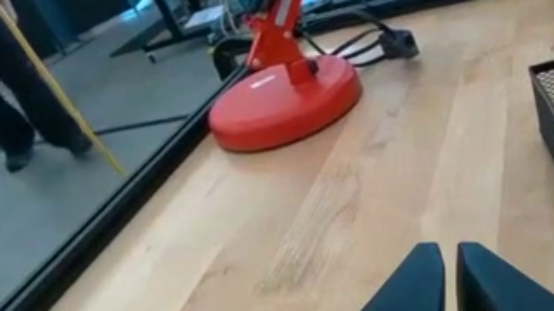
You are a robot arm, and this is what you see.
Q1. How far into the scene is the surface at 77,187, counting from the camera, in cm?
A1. About 295.8cm.

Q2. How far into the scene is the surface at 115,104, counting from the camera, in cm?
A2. About 397.8cm.

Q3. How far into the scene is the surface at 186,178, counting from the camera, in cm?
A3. About 51.5cm.

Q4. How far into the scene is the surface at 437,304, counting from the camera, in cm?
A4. About 7.4cm.

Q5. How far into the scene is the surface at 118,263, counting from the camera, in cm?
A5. About 43.3cm.

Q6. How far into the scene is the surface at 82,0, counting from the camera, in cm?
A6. About 512.2cm.

